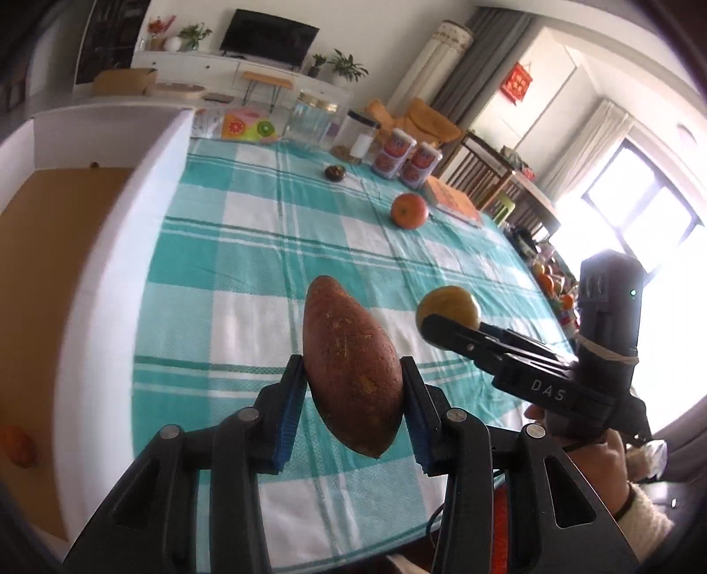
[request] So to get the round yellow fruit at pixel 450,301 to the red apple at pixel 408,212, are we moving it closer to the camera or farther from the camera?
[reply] Farther
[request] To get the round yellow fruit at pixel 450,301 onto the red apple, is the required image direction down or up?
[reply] Up
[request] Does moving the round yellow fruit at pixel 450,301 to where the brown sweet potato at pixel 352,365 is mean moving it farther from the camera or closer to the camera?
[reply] Closer
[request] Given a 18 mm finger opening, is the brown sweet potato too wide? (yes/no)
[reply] Yes
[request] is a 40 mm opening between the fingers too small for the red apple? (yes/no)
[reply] Yes
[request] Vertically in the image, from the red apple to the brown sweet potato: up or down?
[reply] Down
